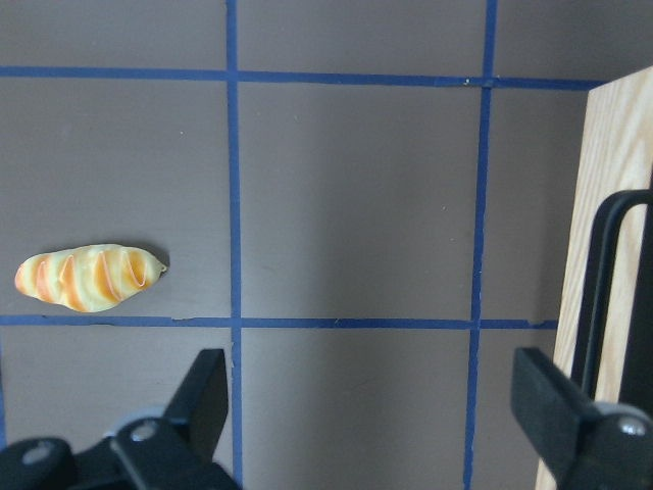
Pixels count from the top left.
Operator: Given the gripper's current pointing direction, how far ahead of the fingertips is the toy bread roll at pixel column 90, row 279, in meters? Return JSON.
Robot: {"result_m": 0.254}
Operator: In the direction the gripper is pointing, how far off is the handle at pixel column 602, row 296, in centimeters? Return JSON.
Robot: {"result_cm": 8.0}
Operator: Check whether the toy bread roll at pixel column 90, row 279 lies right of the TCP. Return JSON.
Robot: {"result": false}
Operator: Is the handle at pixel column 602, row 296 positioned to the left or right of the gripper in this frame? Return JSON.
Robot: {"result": "right"}
